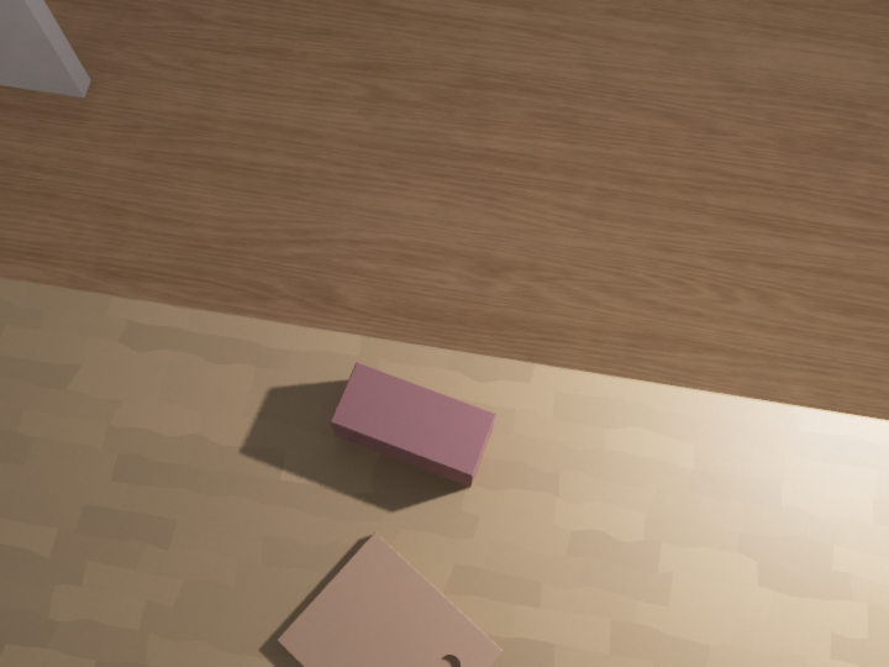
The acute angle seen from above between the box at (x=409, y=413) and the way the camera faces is 70 deg.
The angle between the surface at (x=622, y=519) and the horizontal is 0 deg.
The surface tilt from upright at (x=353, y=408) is 90 deg.
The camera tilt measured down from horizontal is 70 deg.
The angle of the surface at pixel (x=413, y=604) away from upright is 90 deg.
